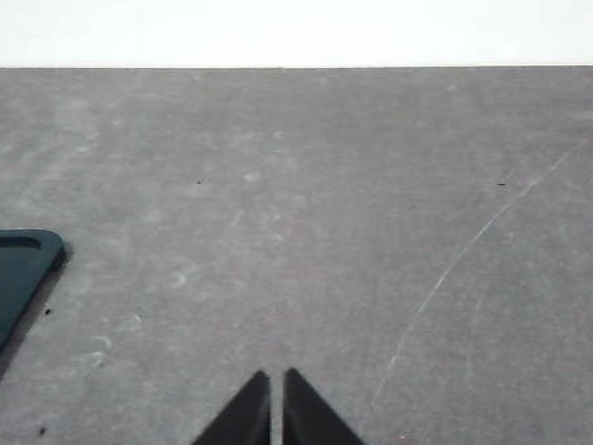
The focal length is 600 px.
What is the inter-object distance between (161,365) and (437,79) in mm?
489

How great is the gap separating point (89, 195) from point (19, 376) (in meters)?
0.182

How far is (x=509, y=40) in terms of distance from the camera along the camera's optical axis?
67.9cm

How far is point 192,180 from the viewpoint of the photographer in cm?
46.0

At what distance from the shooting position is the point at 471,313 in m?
0.326

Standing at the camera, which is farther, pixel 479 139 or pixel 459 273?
pixel 479 139

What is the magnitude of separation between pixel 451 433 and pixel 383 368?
0.149ft

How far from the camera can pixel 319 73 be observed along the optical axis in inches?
26.82

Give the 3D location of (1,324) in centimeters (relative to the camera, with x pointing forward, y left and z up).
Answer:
(30.4, 15.2, -5.3)

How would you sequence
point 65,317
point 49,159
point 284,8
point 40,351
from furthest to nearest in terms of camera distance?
point 284,8 > point 49,159 > point 65,317 > point 40,351

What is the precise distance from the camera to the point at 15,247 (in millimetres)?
373

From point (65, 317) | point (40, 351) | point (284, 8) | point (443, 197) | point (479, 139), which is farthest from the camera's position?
point (284, 8)

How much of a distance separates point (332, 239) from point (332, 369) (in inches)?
4.61

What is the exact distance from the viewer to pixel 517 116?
1.873ft

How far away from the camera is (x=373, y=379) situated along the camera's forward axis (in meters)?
0.284

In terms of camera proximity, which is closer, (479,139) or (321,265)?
(321,265)

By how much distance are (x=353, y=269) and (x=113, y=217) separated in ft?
0.563

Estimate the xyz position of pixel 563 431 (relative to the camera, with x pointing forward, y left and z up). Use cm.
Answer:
(25.9, -11.4, -8.9)

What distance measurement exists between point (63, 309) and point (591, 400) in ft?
0.880

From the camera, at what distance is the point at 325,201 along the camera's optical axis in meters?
0.431

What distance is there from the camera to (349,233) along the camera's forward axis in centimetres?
39.4

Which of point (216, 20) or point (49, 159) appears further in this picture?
point (216, 20)

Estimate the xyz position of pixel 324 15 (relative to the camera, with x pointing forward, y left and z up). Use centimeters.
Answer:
(66.6, -3.0, 22.5)
